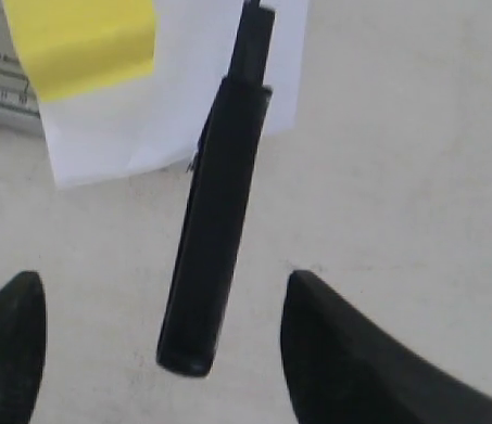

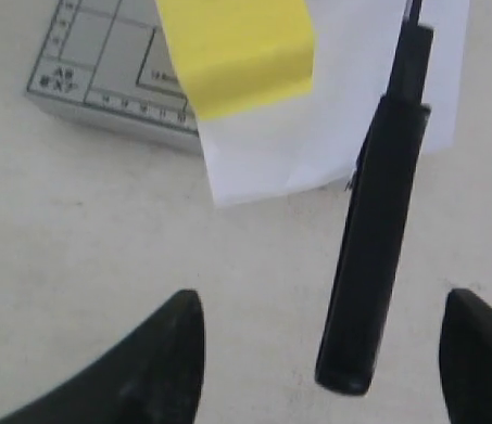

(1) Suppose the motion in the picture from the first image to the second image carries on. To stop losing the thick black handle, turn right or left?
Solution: right
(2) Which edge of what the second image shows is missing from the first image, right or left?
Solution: left
